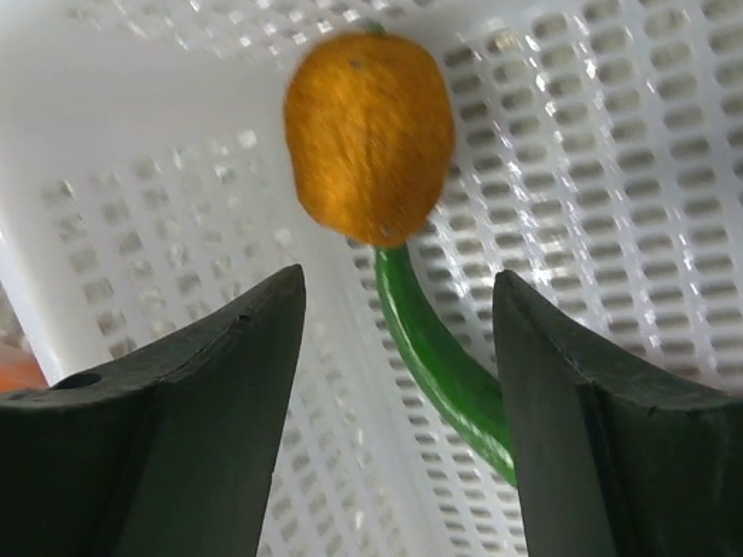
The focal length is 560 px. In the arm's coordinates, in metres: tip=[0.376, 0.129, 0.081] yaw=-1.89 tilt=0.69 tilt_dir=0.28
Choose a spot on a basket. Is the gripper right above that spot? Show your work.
Basket: at (639, 36)
Going straight down, the gripper lands at: (476, 212)
Offset right in the image ~ 0.049 m
Offset up in the image ~ 0.062 m
Image right, in the arm's axes = (cos(yaw), sin(yaw)) = (cos(-1.89), sin(-1.89)) = (-0.314, -0.949)
Image up, in the arm's axes = (-sin(yaw), cos(yaw)) = (0.949, -0.314)
Move = offset right * image right + offset up * image up = 0.049 * (-0.314, -0.949) + 0.062 * (0.949, -0.314) = (0.043, -0.066) m
New position = tip + move = (0.376, 0.129) + (0.043, -0.066) = (0.419, 0.063) m
Length of the move = sqrt(0.043**2 + (-0.066)**2) = 0.079 m
Lined up (within 0.02 m)? 0.079 >= 0.02, so no
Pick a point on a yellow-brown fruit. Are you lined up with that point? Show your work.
Yellow-brown fruit: at (367, 108)
Going straight down, the gripper lands at: (476, 212)
Offset right in the image ~ -0.019 m
Offset up in the image ~ 0.042 m
Image right, in the arm's axes = (cos(yaw), sin(yaw)) = (cos(-1.89), sin(-1.89)) = (-0.314, -0.949)
Image up, in the arm's axes = (-sin(yaw), cos(yaw)) = (0.949, -0.314)
Move = offset right * image right + offset up * image up = -0.019 * (-0.314, -0.949) + 0.042 * (0.949, -0.314) = (0.046, 0.005) m
New position = tip + move = (0.376, 0.129) + (0.046, 0.005) = (0.422, 0.134) m
Length of the move = sqrt(0.046**2 + 0.005**2) = 0.046 m
Lined up (within 0.02 m)? 0.046 >= 0.02, so no
